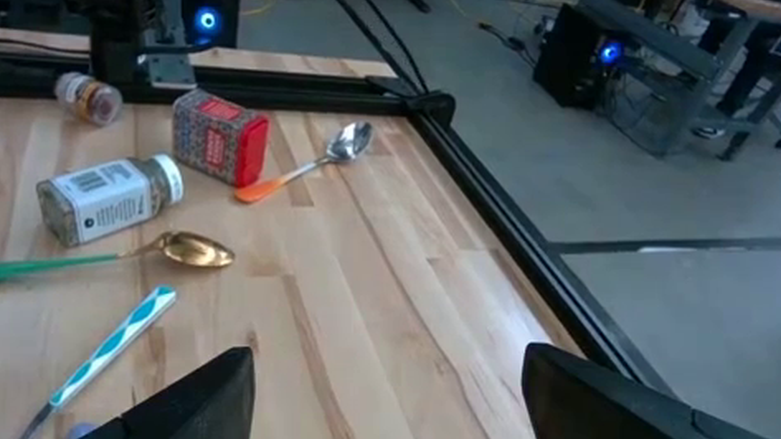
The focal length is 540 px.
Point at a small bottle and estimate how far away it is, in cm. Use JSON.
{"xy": [86, 96], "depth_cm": 54.5}
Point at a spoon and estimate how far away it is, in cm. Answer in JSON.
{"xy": [347, 146], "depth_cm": 59.9}
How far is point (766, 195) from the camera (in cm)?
300.4
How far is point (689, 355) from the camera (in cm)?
187.4
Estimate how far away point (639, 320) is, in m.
1.954
